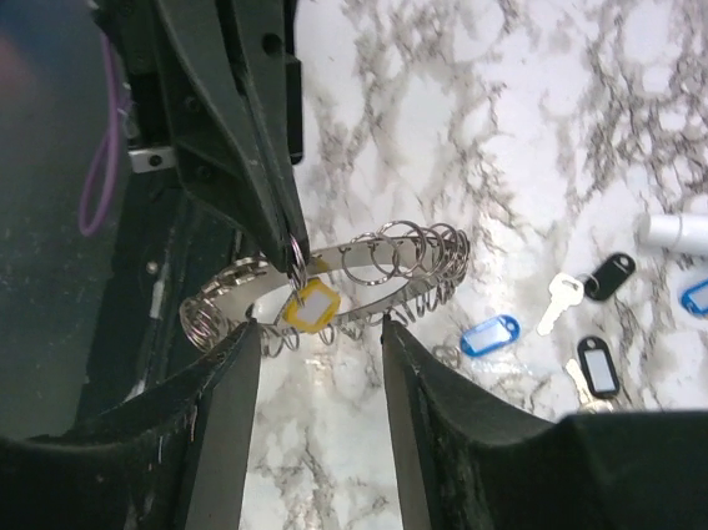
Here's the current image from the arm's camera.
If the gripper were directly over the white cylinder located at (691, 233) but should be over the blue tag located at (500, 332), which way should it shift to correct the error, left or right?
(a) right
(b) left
b
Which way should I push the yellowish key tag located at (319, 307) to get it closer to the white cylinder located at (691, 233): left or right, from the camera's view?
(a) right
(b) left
a
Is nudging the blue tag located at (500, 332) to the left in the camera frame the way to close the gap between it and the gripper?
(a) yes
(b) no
a
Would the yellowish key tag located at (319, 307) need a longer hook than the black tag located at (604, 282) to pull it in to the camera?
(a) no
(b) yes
a
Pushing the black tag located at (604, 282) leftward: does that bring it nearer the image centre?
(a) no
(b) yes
b
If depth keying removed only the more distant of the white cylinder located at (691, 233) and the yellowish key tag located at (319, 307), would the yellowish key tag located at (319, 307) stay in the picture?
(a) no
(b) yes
b
